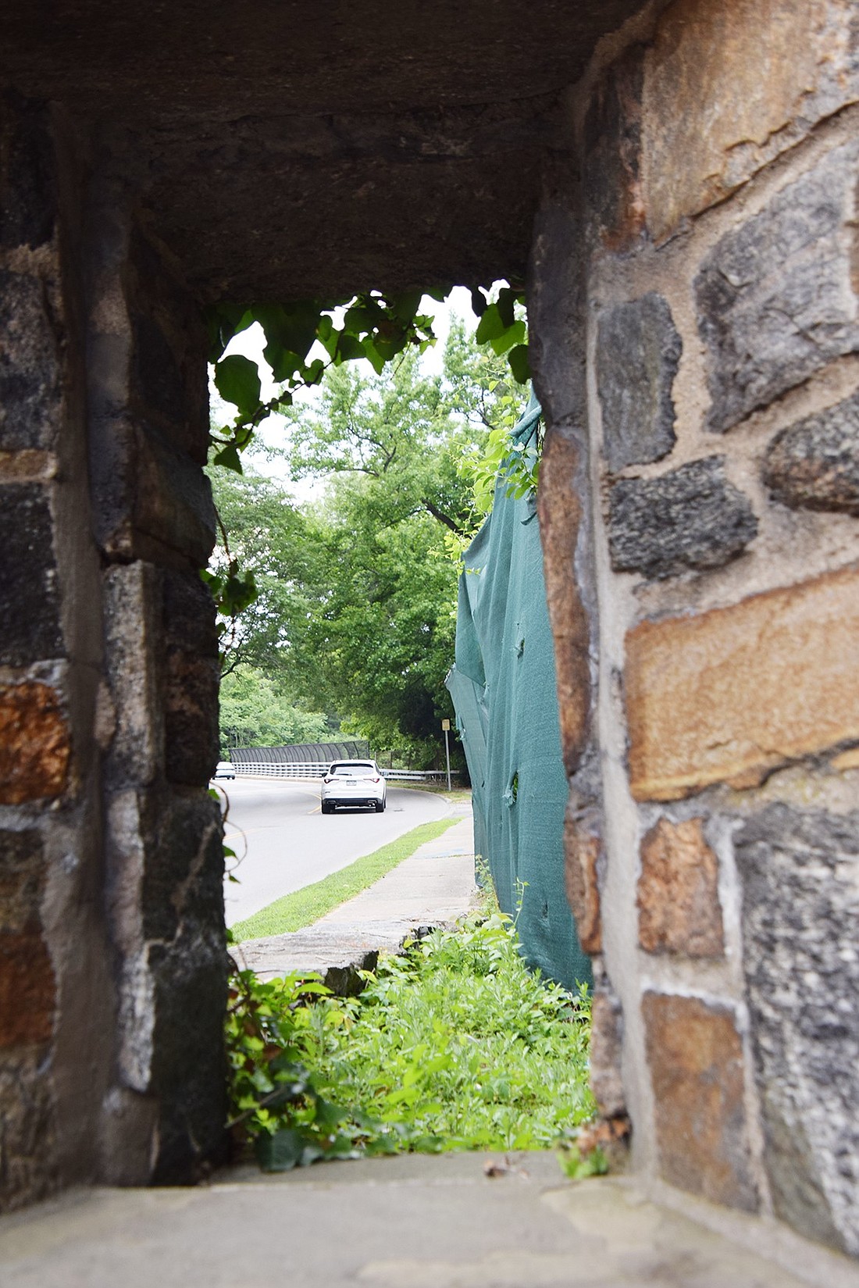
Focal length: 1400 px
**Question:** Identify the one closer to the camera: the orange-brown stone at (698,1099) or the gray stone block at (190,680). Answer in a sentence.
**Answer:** Pretty sure it's the orange-brown stone.

